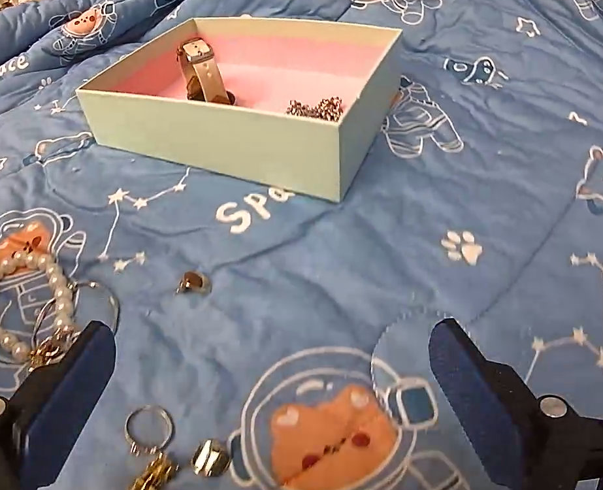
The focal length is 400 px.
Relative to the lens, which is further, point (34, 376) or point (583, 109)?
point (583, 109)

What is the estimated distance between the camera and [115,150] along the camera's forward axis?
26.8cm

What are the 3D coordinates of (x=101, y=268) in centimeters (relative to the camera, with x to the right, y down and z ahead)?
(-10.4, 1.4, 19.1)

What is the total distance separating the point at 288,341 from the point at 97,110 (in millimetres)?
208

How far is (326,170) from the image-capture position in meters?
0.20

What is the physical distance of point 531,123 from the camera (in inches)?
10.12

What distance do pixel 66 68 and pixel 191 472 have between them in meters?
0.45

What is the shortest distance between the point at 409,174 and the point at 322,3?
244 millimetres

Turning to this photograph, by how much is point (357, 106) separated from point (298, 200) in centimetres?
6.0

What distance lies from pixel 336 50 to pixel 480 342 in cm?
24.8

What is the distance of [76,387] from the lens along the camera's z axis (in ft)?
0.26

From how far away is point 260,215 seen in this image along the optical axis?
210 mm

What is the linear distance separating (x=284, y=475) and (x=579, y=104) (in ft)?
1.14

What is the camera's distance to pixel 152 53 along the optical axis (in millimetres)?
297

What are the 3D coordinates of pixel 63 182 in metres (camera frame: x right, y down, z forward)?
(-0.165, -0.041, 0.242)

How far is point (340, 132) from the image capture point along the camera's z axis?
0.18m

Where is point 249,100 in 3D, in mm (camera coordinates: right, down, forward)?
(-40, -113, 298)

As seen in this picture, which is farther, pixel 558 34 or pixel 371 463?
pixel 558 34

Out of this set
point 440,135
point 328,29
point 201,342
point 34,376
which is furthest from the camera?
point 328,29

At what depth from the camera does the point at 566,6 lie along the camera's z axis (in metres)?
0.29

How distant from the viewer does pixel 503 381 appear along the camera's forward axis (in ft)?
0.26

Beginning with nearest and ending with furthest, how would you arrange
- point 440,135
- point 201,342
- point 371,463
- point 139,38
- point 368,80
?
1. point 371,463
2. point 201,342
3. point 368,80
4. point 440,135
5. point 139,38

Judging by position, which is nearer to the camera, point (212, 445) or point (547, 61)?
point (212, 445)
